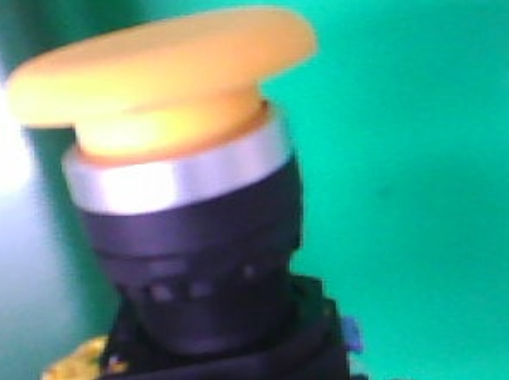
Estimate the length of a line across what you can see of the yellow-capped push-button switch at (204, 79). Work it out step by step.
Actual span ≈ 3.4 cm
Opposite edges: (26, 124), (310, 53)
Span in pixels = √((310 - 26)² + (124 - 53)²) = 293 px
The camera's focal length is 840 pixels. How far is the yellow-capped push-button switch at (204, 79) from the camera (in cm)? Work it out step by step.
Depth = focal length · actual span / span in pixels = 840 · 3.4 / 293 = 9.7 cm
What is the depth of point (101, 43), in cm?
10.1
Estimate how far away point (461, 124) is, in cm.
21.9
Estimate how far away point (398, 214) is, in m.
0.224
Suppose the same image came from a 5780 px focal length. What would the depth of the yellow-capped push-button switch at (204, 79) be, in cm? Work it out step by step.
Depth = focal length · actual span / span in pixels = 5780 · 3.4 / 293 = 67.1 cm
